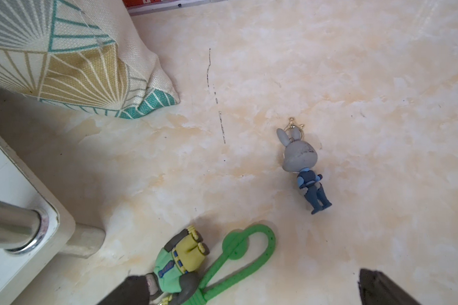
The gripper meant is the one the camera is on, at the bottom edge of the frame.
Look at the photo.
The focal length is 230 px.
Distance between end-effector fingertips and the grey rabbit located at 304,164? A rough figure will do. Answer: 14 cm
